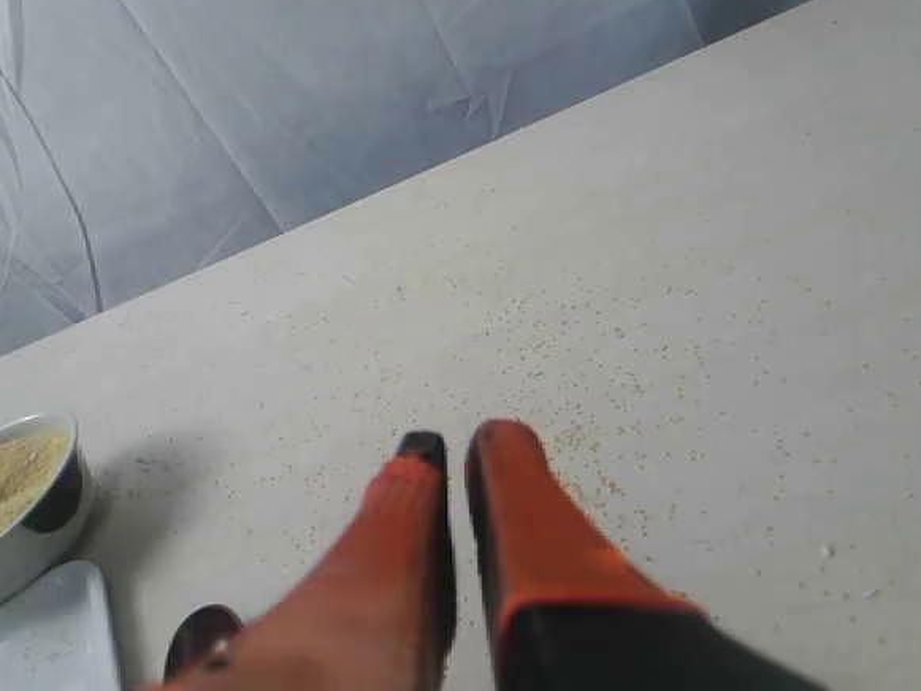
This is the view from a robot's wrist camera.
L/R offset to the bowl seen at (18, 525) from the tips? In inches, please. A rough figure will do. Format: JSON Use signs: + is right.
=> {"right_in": -9}
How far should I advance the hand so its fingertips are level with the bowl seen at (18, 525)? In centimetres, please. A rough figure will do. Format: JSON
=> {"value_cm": 24}
